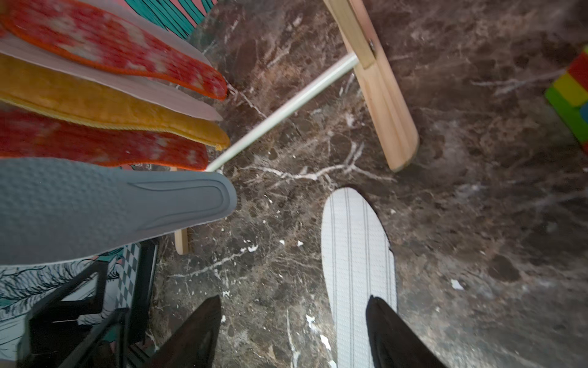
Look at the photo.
**Question:** Give the depth of the red-orange mottled insole at pixel (154, 144) relative to the camera. No need to be exact. Spell it out.
**Answer:** Twenty-seven centimetres

**Question:** how far should the hand go to the side and up or down to be in front of the red-orange mottled insole at pixel (154, 144)
No need to be exact. Spell it out.
**Answer:** Left by eighteen centimetres, up by two centimetres

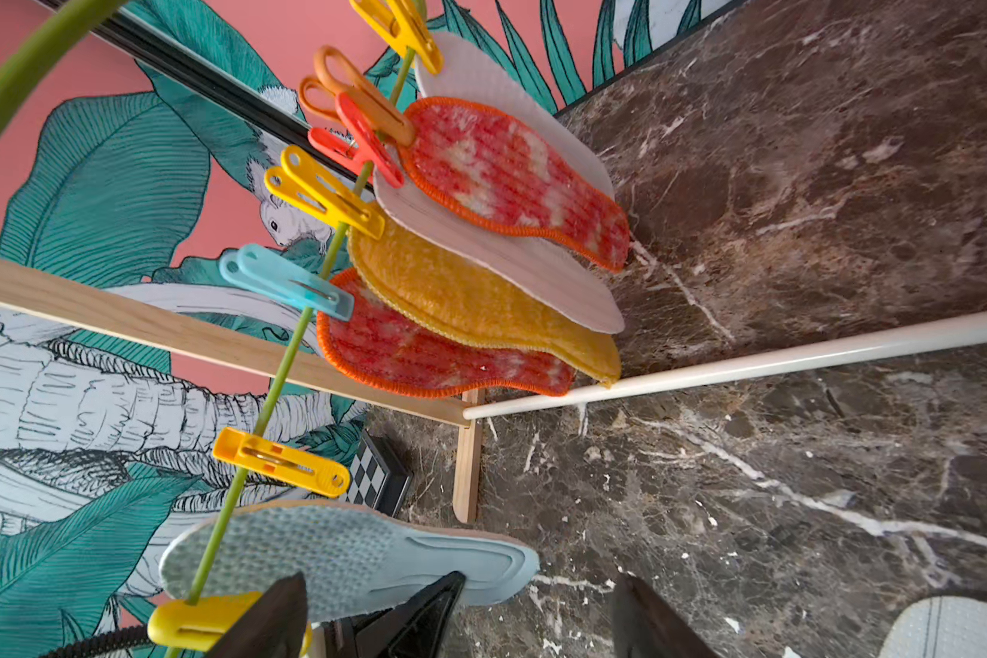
**Question:** Give the depth of the fuzzy yellow insole at pixel (445, 291) relative to the camera. No need to be exact. Spell it out.
**Answer:** Twenty-two centimetres

**Question:** how far should the hand go to the side and up or down to be in front of the fuzzy yellow insole at pixel (445, 291)
No need to be exact. Spell it out.
**Answer:** Left by one centimetre, up by two centimetres

